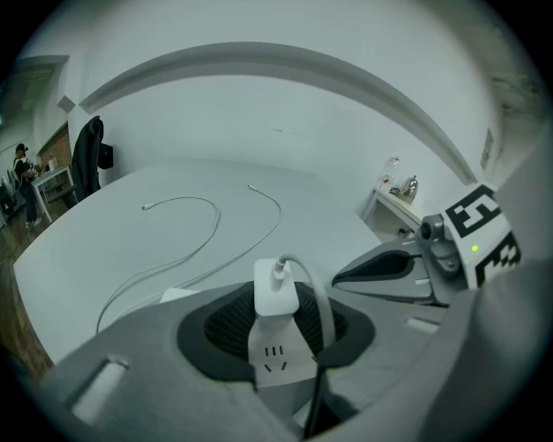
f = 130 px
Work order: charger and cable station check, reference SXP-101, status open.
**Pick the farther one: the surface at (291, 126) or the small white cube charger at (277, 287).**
The surface at (291, 126)

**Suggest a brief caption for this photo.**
Gripper with charger and power strip

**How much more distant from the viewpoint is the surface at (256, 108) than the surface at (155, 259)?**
Approximately 55.2 centimeters

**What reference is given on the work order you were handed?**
SXP-101

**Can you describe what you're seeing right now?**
My gripper is at a white table with a white charger plugged into a white power strip, two white cable ends lie on the tabletop, and a person stands in the background at the left.

